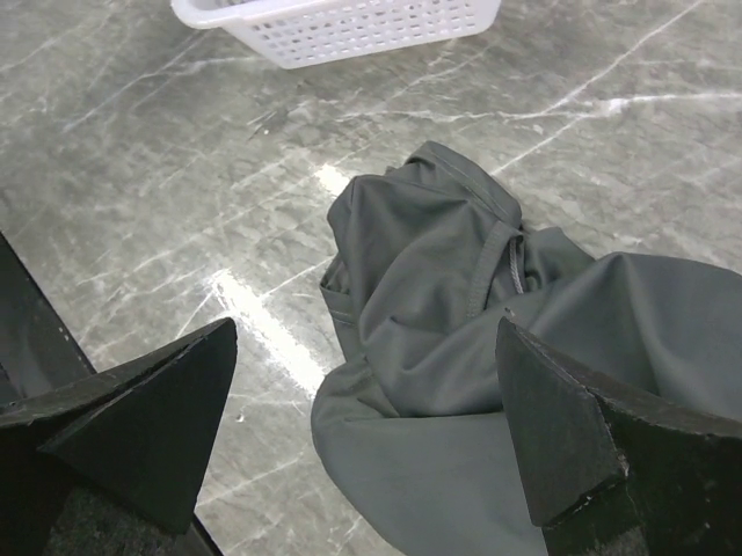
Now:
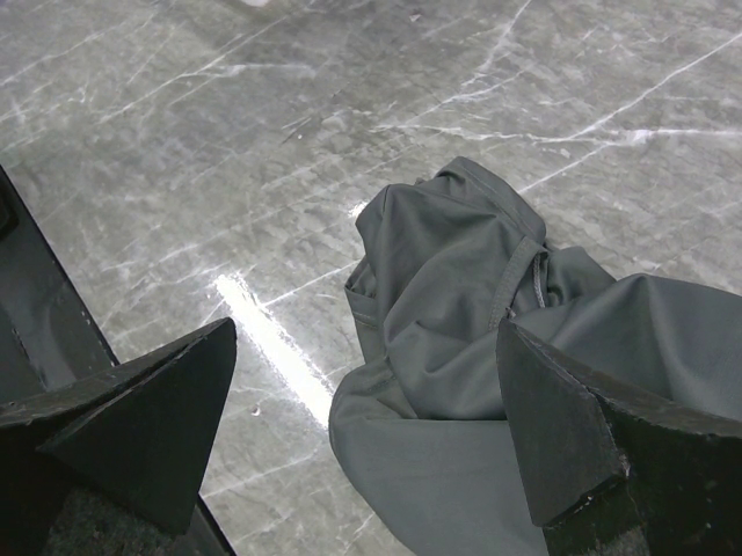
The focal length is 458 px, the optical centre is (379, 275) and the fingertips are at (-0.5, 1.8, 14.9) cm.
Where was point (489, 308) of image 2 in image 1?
[466, 298]
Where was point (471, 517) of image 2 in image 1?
[458, 514]
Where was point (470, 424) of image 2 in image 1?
[450, 420]
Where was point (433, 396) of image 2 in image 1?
[412, 394]
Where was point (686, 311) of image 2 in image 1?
[666, 288]
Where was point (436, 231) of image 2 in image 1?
[407, 221]
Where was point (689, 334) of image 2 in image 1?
[669, 312]
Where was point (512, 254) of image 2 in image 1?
[486, 240]
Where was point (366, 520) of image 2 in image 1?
[357, 521]
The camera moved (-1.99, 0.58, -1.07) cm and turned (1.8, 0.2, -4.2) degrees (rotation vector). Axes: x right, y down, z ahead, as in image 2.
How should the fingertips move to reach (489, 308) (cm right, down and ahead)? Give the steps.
In image 1: (466, 298)
Lens distortion: small
Without the rotation = (466, 298) rotated by (-1.8, -0.2, 4.2) degrees = (462, 319)
Disparity in x = 462 - 489 = -27 px
Pixels from centre = 462 - 379 = 83 px
Depth = (focal length * move right - pixels from centre * move ahead) / disparity = (458 * (-1.99) - 83 * (-1.07)) / (-27) = (-911.42 - (-88.81)) / (-27) = -822.61 / (-27) = 30.5 cm
Right of the camera = (x - centre x) * depth / focal length = (489 - 379) * 30.5 / 458 = 7.3 cm
Down from the camera = (y - centre y) * depth / focal length = (308 - 275) * 30.5 / 458 = 2.2 cm
From the fingertips = (right, down, depth) - fingertips = (7.3, 2.2, 30.5) - (-0.5, 1.8, 14.9) = (7.8, 0.4, 15.6) cm
Would closing now pinch that exact spot? no
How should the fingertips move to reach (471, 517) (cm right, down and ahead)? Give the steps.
In image 1: (458, 514)
Lens distortion: small
Without the rotation = (458, 514) rotated by (-1.8, -0.2, 4.2) degrees = (439, 538)
Disparity in x = 439 - 471 = -32 px
Pixels from centre = 439 - 379 = 60 px
Depth = (focal length * move right - pixels from centre * move ahead) / disparity = (458 * (-1.99) - 60 * (-1.07)) / (-32) = (-911.42 - (-64.2)) / (-32) = -847.22 / (-32) = 26.5 cm
Right of the camera = (x - centre x) * depth / focal length = (471 - 379) * 26.5 / 458 = 5.3 cm
Down from the camera = (y - centre y) * depth / focal length = (517 - 275) * 26.5 / 458 = 14.0 cm
From the fingertips = (right, down, depth) - fingertips = (5.3, 14.0, 26.5) - (-0.5, 1.8, 14.9) = (5.8, 12.2, 11.6) cm
Would closing now pinch that exact spot? no
